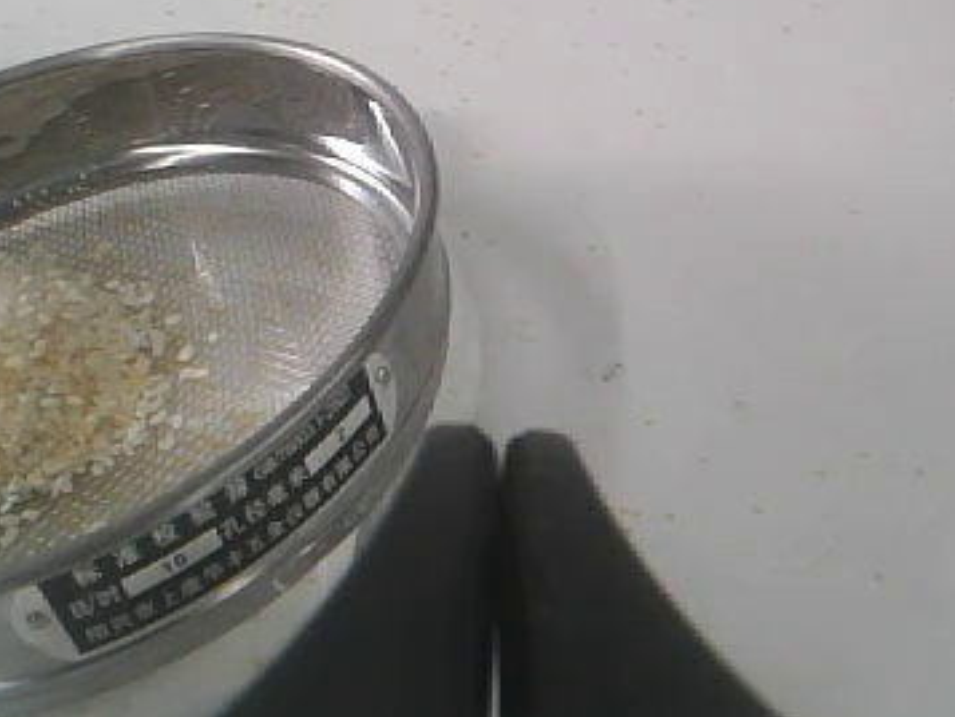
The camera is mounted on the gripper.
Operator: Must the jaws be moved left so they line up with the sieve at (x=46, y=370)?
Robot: yes
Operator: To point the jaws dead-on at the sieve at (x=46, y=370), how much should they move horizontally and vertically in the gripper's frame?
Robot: 114 mm to the left, then 94 mm down
